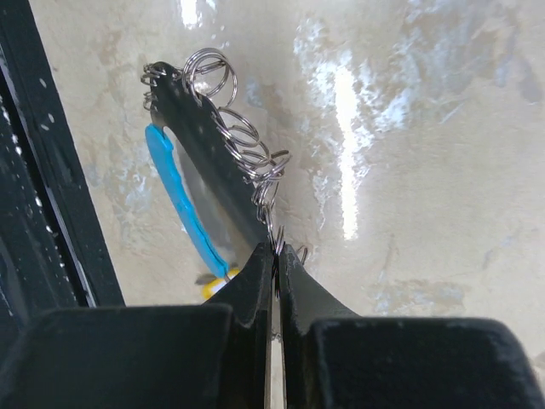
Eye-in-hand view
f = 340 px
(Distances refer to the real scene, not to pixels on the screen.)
Between the spot at (479, 276) and the spot at (171, 210), the distance is 257 mm.
The depth of the spot at (528, 307) is 282 mm.
The spot at (171, 210) sits 267 mm from the camera.
The spot at (194, 275) lies at roughly 287 mm from the camera.
In camera coordinates, the spot at (513, 227) has a depth of 259 mm.
The estimated depth of the spot at (513, 90) from the camera is 226 mm.
The z-distance from the camera to the spot at (519, 325) is 289 mm.
The z-distance from the camera to the spot at (479, 276) is 275 mm.
